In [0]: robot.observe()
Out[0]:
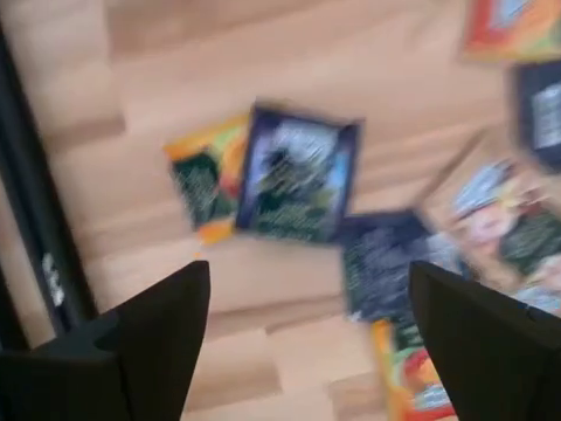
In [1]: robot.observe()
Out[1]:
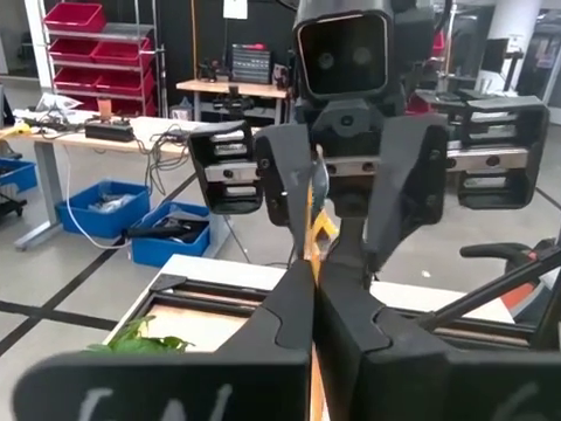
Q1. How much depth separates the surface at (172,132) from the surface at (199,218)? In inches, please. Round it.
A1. 17 inches.

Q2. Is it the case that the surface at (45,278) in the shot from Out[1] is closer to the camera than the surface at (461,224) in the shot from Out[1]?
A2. Yes.

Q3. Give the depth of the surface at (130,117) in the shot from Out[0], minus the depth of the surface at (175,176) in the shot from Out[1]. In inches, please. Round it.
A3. -139 inches.

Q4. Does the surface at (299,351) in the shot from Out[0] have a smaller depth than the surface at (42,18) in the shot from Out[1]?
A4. Yes.

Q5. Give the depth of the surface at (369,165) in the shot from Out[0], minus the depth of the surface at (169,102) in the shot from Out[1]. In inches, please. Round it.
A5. -184 inches.

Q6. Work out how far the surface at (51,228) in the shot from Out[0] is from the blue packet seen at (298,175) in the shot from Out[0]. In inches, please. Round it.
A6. 6 inches.

